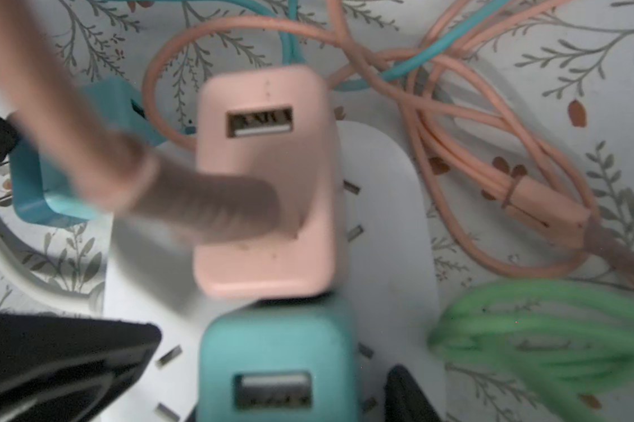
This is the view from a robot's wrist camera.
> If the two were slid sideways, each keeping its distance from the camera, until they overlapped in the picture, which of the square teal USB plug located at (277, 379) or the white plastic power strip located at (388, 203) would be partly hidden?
the white plastic power strip
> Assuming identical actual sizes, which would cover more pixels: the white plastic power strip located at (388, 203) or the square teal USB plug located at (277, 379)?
the square teal USB plug
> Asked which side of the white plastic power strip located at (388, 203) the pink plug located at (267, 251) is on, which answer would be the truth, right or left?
left
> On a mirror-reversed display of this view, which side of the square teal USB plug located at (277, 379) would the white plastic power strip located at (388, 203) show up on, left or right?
left
